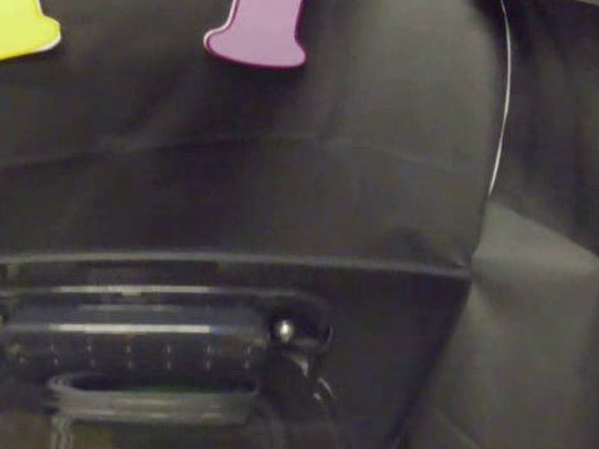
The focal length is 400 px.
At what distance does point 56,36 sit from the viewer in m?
0.394

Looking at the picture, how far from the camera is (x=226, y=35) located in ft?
1.560

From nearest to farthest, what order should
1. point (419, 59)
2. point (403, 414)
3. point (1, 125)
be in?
point (1, 125)
point (419, 59)
point (403, 414)

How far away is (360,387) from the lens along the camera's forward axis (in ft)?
1.970

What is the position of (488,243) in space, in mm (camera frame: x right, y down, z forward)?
(277, 14, 537)

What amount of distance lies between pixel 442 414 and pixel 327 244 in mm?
368

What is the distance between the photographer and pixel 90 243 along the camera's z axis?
1.720 feet

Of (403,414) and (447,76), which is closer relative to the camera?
(447,76)

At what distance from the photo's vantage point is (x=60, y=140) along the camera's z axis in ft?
1.495

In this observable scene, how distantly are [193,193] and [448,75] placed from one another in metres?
0.422

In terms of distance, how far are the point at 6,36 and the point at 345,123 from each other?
1.529 feet

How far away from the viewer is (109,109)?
465mm

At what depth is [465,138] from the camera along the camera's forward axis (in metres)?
0.527

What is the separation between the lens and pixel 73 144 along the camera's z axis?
46.4 cm

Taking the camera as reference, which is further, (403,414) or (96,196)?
(403,414)

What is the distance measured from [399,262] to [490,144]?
0.823 ft

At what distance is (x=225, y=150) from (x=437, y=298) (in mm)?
379

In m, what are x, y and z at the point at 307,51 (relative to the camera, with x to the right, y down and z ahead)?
(0.030, -0.280, 0.520)

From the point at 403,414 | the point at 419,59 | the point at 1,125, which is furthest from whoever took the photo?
the point at 403,414

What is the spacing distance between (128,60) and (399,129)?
0.366m

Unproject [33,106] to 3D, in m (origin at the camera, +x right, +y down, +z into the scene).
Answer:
(-0.321, -0.199, 0.423)

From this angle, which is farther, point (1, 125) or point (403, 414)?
point (403, 414)

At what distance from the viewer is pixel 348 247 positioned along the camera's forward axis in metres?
0.596
